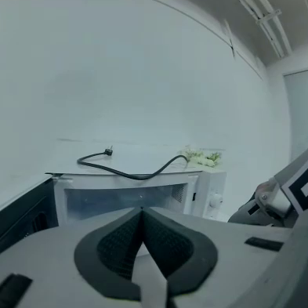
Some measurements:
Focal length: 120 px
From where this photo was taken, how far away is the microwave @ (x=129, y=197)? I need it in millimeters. 535 mm.
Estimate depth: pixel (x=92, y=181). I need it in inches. 8 in.
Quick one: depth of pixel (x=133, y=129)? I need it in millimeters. 545 mm.
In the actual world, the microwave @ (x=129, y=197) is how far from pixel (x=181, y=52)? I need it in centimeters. 93 cm.
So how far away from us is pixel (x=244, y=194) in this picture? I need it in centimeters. 89 cm.
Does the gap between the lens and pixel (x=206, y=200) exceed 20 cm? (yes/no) Yes.
